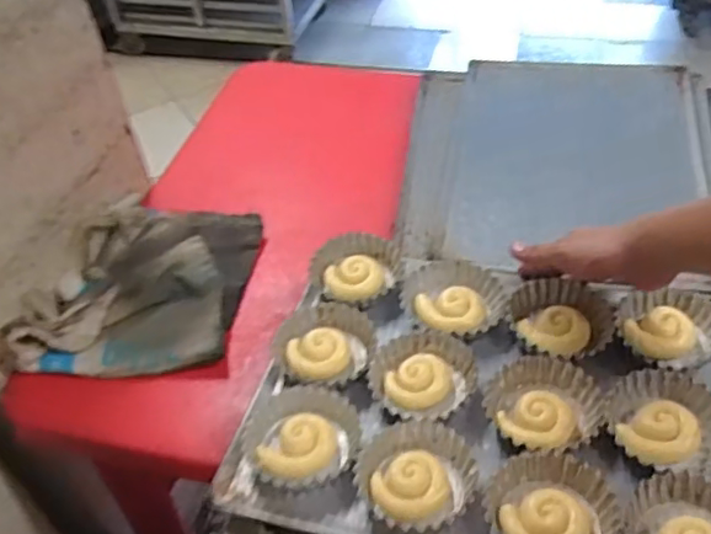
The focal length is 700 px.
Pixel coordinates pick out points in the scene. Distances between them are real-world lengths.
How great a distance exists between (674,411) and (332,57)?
7.873ft

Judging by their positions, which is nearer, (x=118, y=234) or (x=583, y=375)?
(x=583, y=375)

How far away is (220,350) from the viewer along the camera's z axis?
0.767 m

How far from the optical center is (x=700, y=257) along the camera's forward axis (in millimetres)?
527

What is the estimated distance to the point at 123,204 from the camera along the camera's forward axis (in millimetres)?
935

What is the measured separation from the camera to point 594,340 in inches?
26.62

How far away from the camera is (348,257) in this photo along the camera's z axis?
0.774m

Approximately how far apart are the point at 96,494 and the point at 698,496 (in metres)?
0.770

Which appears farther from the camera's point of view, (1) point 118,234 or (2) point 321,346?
(1) point 118,234

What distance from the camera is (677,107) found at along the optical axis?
0.993 m

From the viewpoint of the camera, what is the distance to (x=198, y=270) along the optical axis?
2.773 ft

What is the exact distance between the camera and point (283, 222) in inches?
37.75

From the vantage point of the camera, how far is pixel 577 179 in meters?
0.928

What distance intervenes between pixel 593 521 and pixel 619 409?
0.112 m

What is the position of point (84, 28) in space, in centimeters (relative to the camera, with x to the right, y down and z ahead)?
(-32.7, -28.7, 84.6)

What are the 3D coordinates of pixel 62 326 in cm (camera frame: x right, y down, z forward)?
(-32.6, 6.6, 78.0)

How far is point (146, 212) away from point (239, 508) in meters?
0.487

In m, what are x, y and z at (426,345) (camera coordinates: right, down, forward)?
(0.069, 0.076, 0.685)

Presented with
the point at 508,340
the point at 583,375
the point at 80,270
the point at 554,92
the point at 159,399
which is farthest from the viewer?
the point at 554,92

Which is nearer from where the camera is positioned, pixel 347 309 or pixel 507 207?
pixel 347 309

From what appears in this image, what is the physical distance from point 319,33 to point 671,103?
1.998m

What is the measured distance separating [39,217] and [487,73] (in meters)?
0.704

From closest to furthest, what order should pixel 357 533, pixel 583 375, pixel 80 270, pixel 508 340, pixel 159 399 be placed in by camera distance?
pixel 357 533 < pixel 583 375 < pixel 508 340 < pixel 159 399 < pixel 80 270
